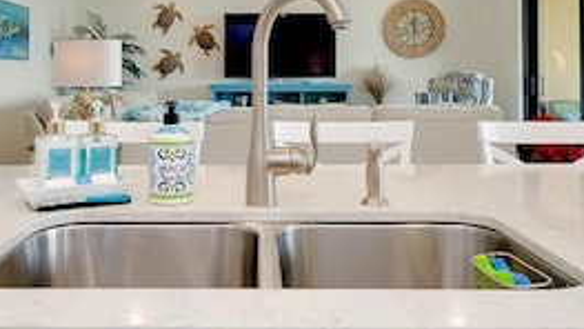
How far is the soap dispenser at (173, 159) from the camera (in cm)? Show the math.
Endpoints: (175, 102), (170, 204)
Actual size ≈ 19.2 cm
Size in pixels = √((175 − 170)² + (204 − 102)²) = 102 px
Focal length ≈ 620 px
Depth = focal length × actual size ÷ size in pixels = 620 × 19.2 ÷ 102 = 116.7 cm
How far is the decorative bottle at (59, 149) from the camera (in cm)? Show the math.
Endpoints: (56, 115), (56, 184)
Actual size ≈ 13.1 cm
Size in pixels = 184 − 115 = 69 px
Depth = focal length × actual size ÷ size in pixels = 620 × 13.1 ÷ 69 = 117.7 cm
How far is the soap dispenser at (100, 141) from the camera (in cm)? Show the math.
Endpoints: (98, 100), (95, 183)
Actual size ≈ 16.2 cm
Size in pixels = √((98 − 95)² + (183 − 100)²) = 83 px
Depth = focal length × actual size ÷ size in pixels = 620 × 16.2 ÷ 83 = 121.0 cm
